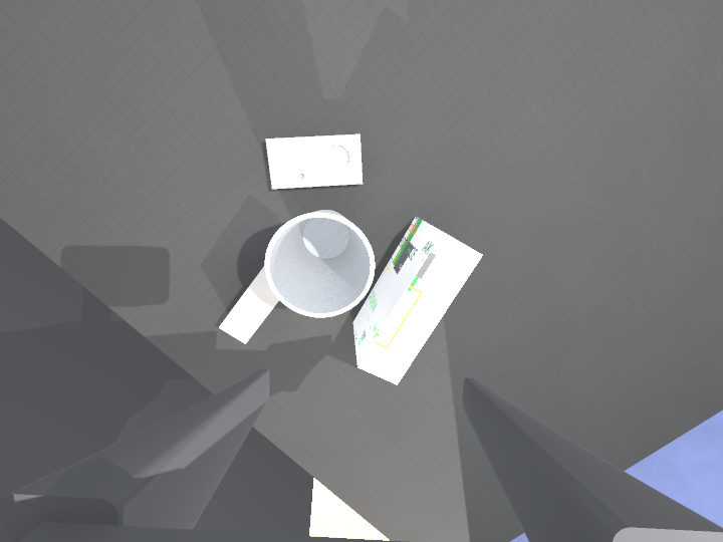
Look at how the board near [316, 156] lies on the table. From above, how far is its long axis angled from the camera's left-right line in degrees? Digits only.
3
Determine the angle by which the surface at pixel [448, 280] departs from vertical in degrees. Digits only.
90
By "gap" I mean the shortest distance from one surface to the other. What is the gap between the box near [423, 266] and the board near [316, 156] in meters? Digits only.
0.059
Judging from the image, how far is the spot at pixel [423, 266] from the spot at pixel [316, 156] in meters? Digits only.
0.128
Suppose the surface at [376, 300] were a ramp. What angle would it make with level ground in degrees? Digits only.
90
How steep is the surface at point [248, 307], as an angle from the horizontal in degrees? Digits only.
0
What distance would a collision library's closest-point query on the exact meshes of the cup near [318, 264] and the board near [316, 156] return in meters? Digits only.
0.020
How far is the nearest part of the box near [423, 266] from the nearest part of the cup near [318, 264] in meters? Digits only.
0.033
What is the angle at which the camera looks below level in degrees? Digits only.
73
